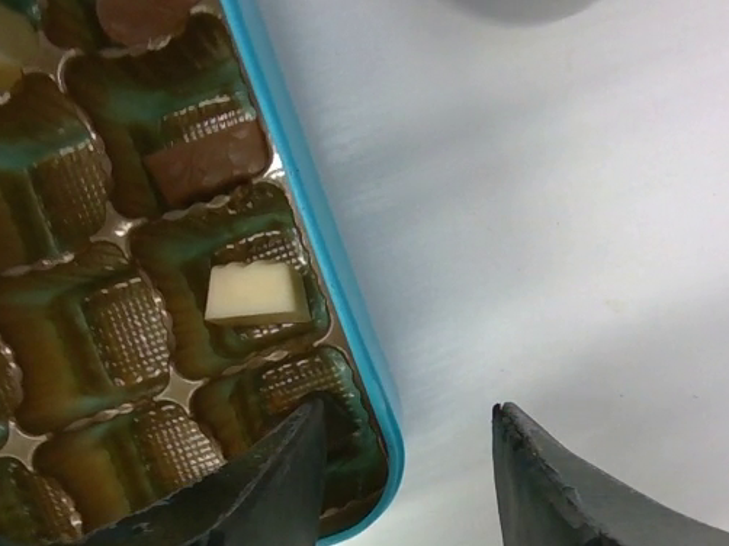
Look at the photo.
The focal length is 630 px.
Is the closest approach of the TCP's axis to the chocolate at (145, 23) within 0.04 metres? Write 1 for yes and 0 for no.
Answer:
0
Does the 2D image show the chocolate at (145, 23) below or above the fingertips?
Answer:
above
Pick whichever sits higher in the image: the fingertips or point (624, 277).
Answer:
point (624, 277)
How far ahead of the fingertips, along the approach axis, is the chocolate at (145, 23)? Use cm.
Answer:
8.3
